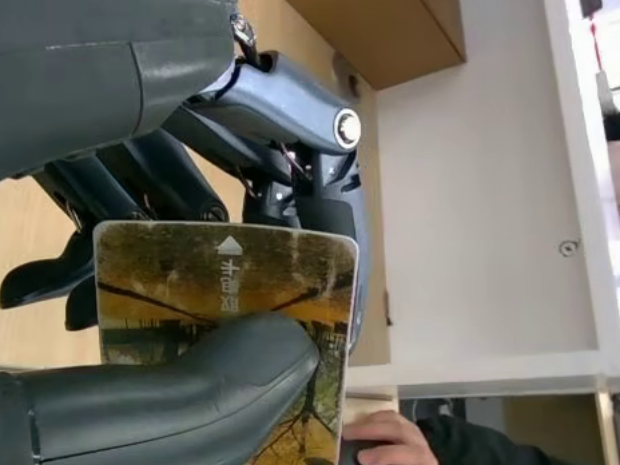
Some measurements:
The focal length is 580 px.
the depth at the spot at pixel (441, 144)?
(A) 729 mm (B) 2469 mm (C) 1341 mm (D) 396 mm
A
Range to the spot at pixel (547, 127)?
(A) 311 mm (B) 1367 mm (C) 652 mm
C
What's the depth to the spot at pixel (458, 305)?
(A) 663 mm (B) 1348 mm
A
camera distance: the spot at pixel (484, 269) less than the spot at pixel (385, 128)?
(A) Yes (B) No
A
